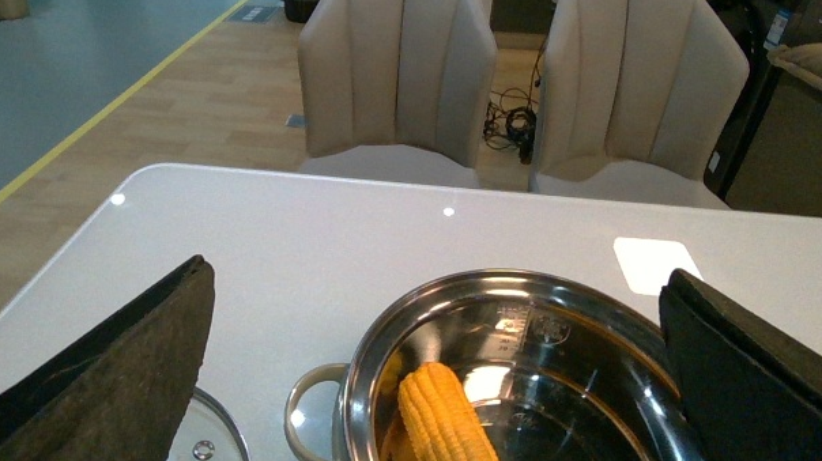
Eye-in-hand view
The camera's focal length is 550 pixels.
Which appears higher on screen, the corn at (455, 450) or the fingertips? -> the fingertips
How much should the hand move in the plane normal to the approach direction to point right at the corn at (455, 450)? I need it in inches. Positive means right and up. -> [1.3, -9.6]
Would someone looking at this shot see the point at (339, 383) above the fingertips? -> no
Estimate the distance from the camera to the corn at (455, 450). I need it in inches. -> 12.9
